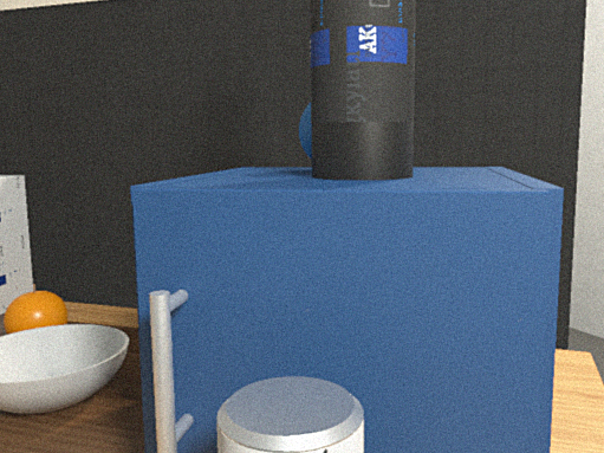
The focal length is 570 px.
> closer one? the spot at (69, 125) / the bowl @ (41, 362)
A) the bowl @ (41, 362)
B) the spot at (69, 125)
A
> closer one? the spot at (70, 416) / the spot at (264, 337)
A) the spot at (264, 337)
B) the spot at (70, 416)
A
> Range to the spot at (514, 353)?
A) 0.85m
B) 0.31m
C) 0.51m
B
> Give me the depth of the spot at (323, 272).
A) 0.70m
B) 0.33m
C) 0.07m
D) 0.15m
B
